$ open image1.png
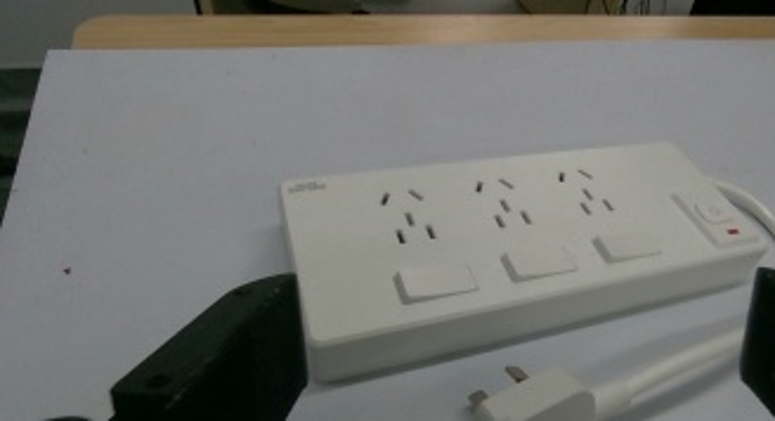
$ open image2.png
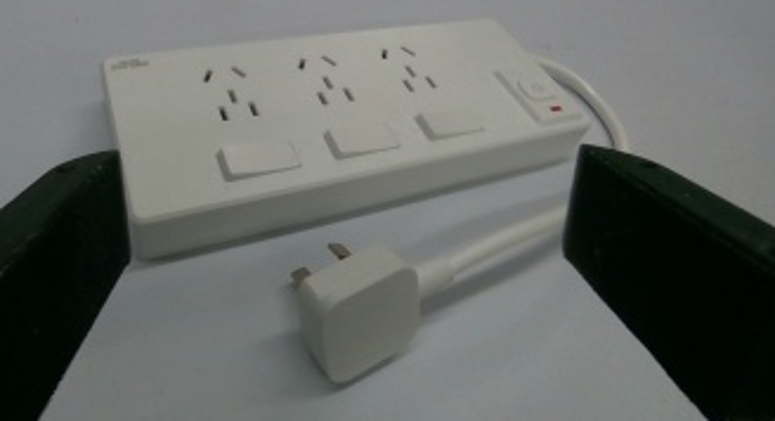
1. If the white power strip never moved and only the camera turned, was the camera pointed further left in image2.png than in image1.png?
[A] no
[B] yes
[A] no
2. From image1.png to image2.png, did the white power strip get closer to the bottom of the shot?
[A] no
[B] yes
[A] no
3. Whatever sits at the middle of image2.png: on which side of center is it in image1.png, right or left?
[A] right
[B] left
[A] right
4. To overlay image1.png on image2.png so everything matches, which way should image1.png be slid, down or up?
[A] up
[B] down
[A] up
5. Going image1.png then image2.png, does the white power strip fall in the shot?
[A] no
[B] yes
[A] no
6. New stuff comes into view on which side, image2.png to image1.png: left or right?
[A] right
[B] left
[B] left
